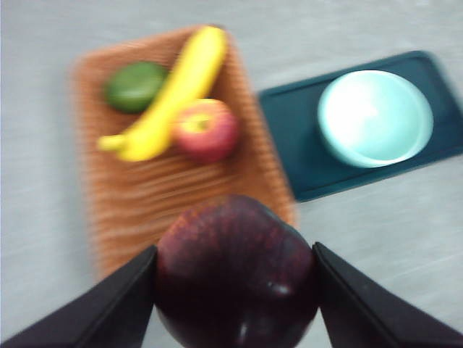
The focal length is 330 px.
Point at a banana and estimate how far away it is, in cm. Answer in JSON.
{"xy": [173, 90], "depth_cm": 38.0}
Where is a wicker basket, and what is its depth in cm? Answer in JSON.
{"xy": [123, 211], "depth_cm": 36.6}
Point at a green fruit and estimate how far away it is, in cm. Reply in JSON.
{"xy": [134, 86], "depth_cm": 38.6}
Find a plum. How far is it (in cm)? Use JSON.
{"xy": [237, 275], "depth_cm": 9.1}
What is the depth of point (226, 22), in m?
0.498
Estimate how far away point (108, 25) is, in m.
0.492
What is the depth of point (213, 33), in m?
0.389
